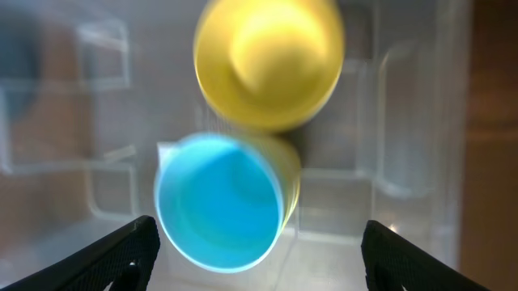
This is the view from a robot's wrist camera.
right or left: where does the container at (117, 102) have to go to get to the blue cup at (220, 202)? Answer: right
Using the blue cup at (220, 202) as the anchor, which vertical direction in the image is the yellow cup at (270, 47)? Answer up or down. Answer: up
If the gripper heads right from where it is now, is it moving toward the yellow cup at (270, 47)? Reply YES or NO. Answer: YES
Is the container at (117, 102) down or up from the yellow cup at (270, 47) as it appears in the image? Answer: down
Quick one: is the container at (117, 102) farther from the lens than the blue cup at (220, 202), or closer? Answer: farther
